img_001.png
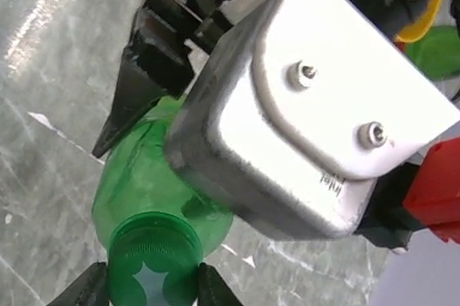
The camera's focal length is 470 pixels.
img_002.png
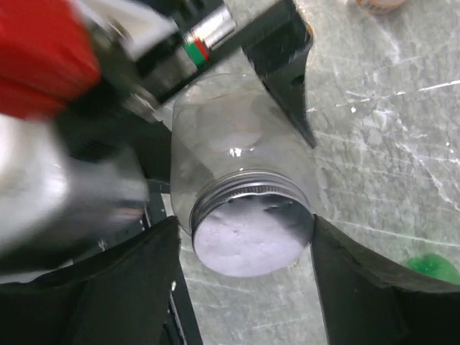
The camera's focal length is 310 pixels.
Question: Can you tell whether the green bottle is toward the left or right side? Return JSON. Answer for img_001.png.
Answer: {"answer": "left"}

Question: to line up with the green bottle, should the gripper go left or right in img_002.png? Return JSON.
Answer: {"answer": "right"}

